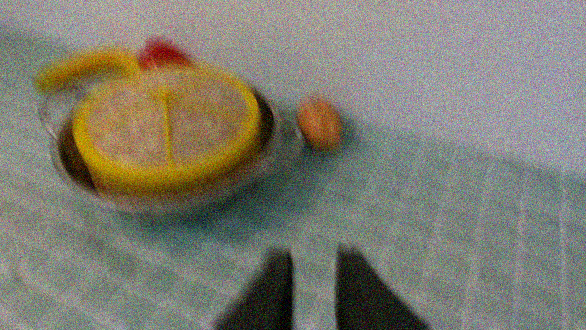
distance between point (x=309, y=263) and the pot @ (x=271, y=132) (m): 0.183
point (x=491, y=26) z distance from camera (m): 0.501
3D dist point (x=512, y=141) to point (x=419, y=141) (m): 0.127
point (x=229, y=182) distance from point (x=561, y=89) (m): 0.424
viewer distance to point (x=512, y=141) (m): 0.590
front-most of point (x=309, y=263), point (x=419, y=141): point (x=309, y=263)
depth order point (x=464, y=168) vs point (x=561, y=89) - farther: point (x=464, y=168)
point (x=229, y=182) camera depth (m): 0.495
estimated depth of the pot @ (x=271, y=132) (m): 0.556
